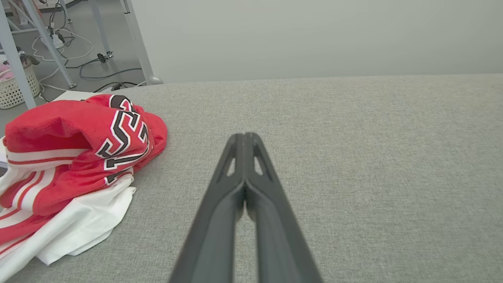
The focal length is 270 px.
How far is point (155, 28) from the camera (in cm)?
65.8
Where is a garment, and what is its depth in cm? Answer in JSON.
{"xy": [114, 137], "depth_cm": 24.1}
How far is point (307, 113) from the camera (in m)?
0.353
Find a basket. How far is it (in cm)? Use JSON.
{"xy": [1, 92], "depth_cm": 111.3}
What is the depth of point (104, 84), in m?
1.289
